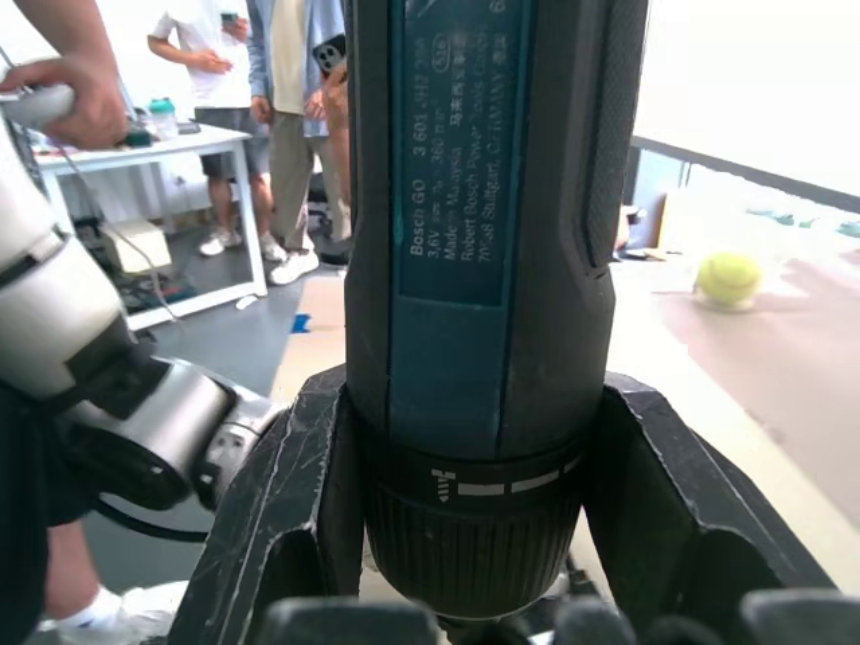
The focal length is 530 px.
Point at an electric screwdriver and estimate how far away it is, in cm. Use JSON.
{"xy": [493, 106], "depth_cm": 5.8}
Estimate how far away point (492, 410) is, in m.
0.068
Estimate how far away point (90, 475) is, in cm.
25.2
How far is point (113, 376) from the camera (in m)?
0.255
